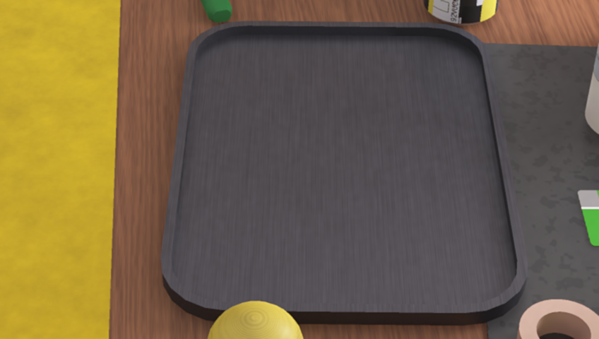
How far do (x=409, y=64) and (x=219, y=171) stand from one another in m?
0.19

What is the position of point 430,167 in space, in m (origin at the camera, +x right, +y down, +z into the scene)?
(0.091, -0.001, 0.868)

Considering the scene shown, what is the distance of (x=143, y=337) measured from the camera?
757mm

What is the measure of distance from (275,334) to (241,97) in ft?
0.91

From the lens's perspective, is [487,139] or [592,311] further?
[487,139]

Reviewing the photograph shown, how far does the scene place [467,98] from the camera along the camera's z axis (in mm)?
927

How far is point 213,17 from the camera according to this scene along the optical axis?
100.0cm

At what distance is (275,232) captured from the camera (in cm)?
81.8

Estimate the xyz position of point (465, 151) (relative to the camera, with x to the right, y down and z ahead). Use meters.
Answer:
(0.117, -0.013, 0.881)

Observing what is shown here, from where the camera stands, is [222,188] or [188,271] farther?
[222,188]

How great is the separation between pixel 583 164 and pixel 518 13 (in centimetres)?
19.3

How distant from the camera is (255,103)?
921 mm

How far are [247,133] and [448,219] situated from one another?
0.534 ft

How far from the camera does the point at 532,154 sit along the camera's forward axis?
0.88 metres

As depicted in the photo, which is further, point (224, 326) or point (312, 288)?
point (312, 288)

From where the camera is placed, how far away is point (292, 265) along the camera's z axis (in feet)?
2.61

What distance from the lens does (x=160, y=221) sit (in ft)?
2.73
